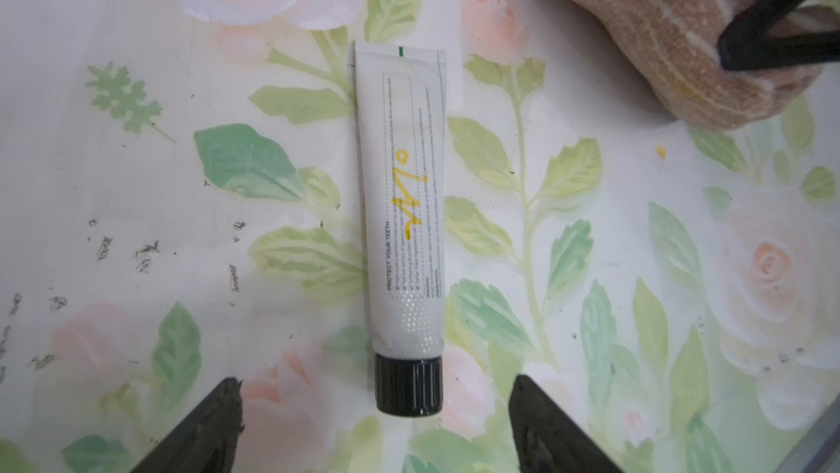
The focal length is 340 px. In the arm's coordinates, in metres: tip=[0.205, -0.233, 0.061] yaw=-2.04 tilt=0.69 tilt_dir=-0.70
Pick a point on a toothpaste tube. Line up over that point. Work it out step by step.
Toothpaste tube: at (404, 125)
Spot straight below the gripper: (360, 359)
Offset right in the image ~ 0.020 m
Offset up in the image ~ 0.100 m
Image right, in the arm's axes = (cos(yaw), sin(yaw)) = (cos(-2.04), sin(-2.04)) = (-0.452, -0.892)
Image up, in the arm's axes = (-sin(yaw), cos(yaw)) = (0.892, -0.452)
Move = offset right * image right + offset up * image up = 0.020 * (-0.452, -0.892) + 0.100 * (0.892, -0.452) = (0.080, -0.063) m
Goal = tip + move = (0.205, -0.233) + (0.080, -0.063) = (0.285, -0.296) m
Length of the move = sqrt(0.080**2 + (-0.063)**2) = 0.102 m
Lined up already (within 0.02 m)? 0.102 >= 0.02, so no
